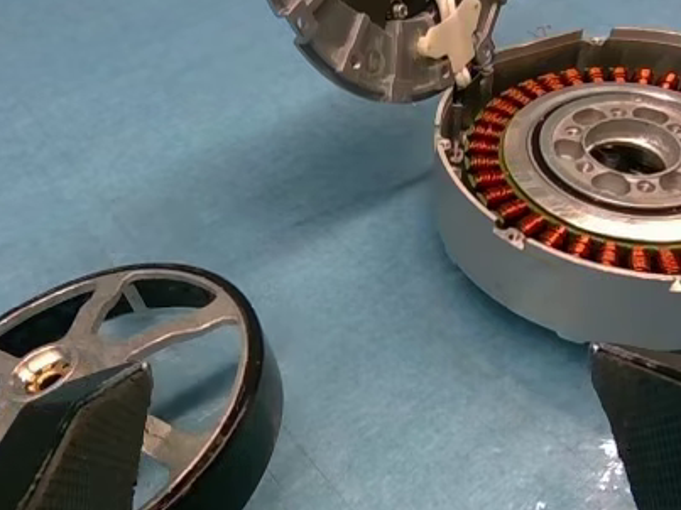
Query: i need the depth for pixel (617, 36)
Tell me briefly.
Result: Roughly 7.5 inches from the viewpoint.
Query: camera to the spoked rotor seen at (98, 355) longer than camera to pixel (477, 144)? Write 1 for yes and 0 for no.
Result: 0
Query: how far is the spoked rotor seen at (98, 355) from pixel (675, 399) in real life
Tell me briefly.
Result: 4.3 inches or so.
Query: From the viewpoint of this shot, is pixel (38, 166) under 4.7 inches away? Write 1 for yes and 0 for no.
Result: 0
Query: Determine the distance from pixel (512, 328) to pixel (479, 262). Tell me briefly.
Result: Estimated: 0.9 inches.
